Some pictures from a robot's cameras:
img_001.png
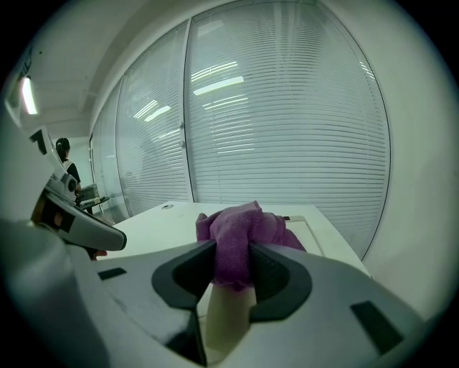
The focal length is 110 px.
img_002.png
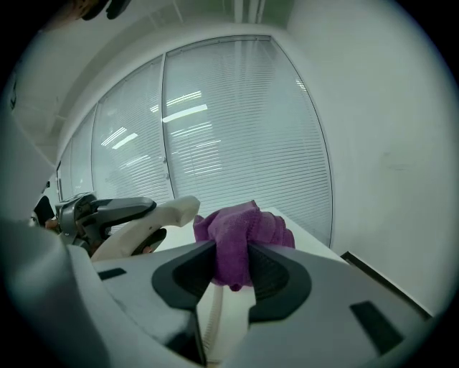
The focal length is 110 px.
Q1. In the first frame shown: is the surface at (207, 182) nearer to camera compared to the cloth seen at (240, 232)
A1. No.

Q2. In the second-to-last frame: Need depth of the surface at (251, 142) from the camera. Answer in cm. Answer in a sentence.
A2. In camera coordinates, the surface at (251, 142) has a depth of 46.3 centimetres.

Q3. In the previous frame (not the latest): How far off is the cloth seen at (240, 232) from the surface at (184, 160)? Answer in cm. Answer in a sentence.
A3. The cloth seen at (240, 232) lies at a distance from the surface at (184, 160) of about 56.4 centimetres.

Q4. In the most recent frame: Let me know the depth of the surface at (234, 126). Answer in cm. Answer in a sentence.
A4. The image puts the surface at (234, 126) at a depth of 63.6 centimetres.

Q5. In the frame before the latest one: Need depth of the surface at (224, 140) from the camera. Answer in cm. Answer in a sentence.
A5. The surface at (224, 140) appears at a camera distance of 50.2 centimetres.

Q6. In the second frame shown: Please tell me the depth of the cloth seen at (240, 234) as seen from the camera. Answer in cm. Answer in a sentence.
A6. The camera sees the cloth seen at (240, 234) at a depth of 9.6 centimetres.

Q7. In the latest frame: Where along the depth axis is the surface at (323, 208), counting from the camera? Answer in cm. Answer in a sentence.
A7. Along the camera's viewing axis, the surface at (323, 208) is 66.1 centimetres out.

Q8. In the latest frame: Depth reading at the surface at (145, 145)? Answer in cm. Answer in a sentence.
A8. Looking through the camera, the surface at (145, 145) is about 64.8 centimetres away.

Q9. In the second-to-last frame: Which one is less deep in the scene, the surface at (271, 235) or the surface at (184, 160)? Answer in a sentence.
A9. Between the surface at (271, 235) and the surface at (184, 160), the lens is nearest to the surface at (271, 235).

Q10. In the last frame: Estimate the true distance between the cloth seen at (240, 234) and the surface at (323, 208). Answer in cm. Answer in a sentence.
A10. The 3D distance between the cloth seen at (240, 234) and the surface at (323, 208) comes to 90.6 centimetres.

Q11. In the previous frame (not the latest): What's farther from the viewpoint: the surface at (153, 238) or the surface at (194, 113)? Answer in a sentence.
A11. In terms of distance to the camera, between the surface at (153, 238) and the surface at (194, 113) the larger belongs to the surface at (194, 113).

